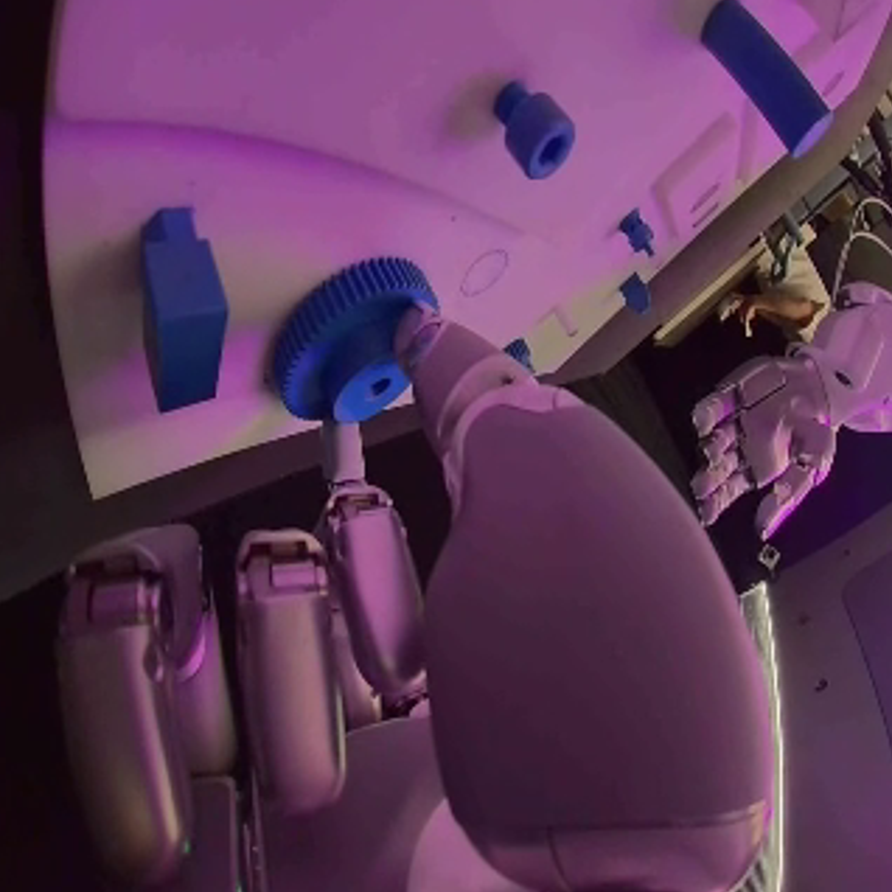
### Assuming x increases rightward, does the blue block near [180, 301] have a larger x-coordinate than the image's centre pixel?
no

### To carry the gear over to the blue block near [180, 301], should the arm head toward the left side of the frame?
yes

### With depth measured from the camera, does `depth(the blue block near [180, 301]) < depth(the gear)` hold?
yes

